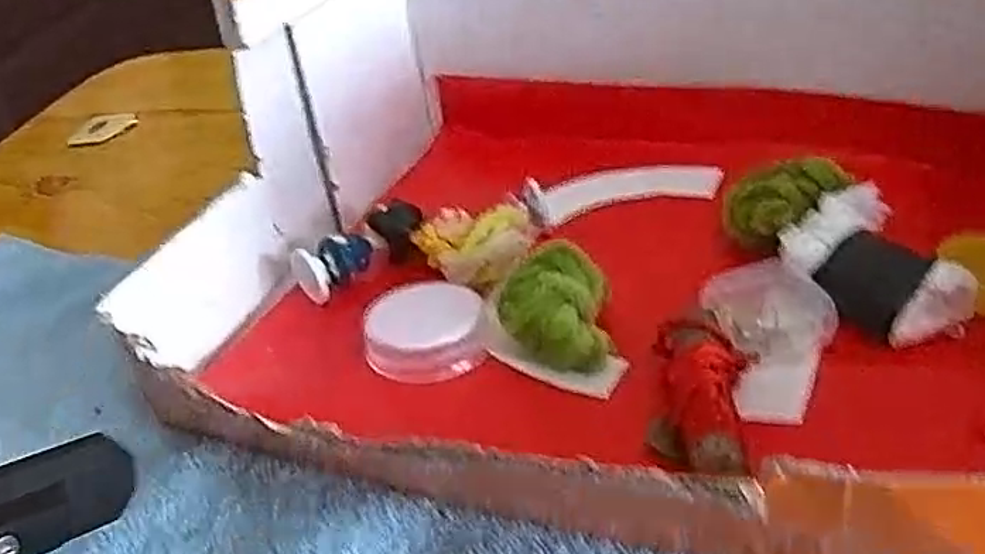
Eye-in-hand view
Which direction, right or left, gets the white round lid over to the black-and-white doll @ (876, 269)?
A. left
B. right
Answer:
B
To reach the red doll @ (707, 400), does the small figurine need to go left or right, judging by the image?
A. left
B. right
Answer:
B
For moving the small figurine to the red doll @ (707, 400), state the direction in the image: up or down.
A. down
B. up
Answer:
A
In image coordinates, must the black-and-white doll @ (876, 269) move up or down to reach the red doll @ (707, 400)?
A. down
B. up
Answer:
A
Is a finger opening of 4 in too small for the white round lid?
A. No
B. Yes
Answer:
A
